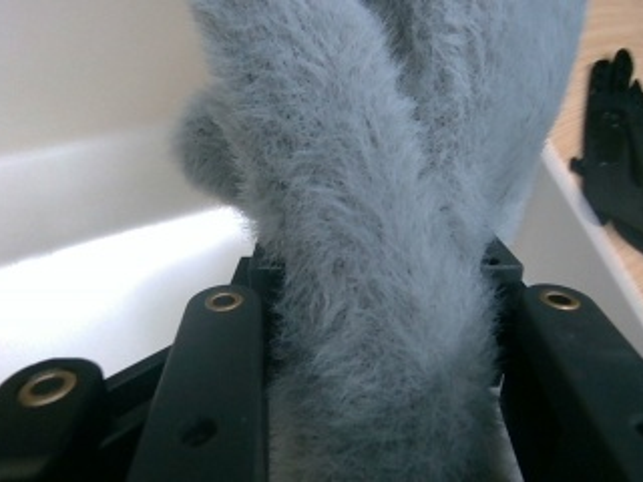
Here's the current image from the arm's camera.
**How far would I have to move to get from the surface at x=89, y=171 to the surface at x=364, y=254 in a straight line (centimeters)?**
21.3

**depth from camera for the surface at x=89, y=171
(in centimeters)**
23.8

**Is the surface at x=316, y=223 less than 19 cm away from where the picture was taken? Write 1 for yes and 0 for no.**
1

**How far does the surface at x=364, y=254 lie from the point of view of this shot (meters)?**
0.076

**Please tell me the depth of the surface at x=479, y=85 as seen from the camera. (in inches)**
3.2

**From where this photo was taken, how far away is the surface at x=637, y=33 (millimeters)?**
485

